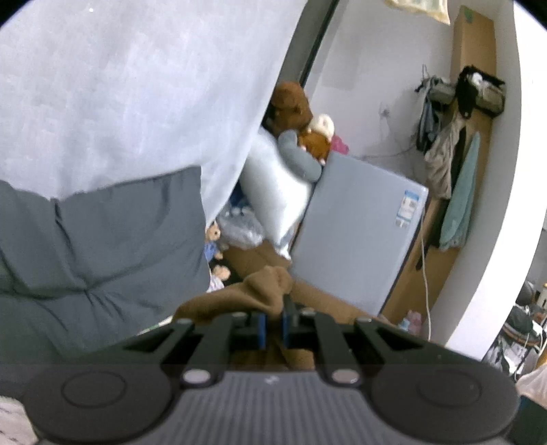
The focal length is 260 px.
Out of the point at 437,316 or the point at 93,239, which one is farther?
the point at 437,316

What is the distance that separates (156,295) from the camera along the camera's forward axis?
0.642 metres

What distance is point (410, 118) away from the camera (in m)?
1.209

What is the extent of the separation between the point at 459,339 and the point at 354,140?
1206 millimetres

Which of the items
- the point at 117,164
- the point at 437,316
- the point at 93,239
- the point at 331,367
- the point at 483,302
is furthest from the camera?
the point at 437,316

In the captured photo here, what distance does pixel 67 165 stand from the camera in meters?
0.392

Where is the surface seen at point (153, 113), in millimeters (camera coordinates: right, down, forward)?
(-295, -320, 522)

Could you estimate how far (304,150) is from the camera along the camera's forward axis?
3.230ft

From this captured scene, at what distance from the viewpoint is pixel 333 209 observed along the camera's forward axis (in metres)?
1.008

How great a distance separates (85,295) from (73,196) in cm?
22.1

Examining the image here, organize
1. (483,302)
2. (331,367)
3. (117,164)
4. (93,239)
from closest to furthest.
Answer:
(331,367) < (93,239) < (117,164) < (483,302)

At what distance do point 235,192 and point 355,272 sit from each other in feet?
2.160

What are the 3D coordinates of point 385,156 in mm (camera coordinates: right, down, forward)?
(645, -486, 1278)

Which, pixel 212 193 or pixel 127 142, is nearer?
pixel 127 142

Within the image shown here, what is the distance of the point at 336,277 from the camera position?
1.026m

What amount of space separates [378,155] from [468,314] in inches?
38.23

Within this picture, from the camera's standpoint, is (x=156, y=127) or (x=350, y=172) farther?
(x=350, y=172)

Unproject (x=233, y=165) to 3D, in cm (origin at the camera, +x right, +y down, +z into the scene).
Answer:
(-14.8, -29.3, 93.2)

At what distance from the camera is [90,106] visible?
0.375 m

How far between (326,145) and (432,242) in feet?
2.238

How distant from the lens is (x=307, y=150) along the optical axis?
3.267ft

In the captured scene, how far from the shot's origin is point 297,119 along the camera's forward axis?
1077 millimetres

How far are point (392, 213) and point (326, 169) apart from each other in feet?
1.060
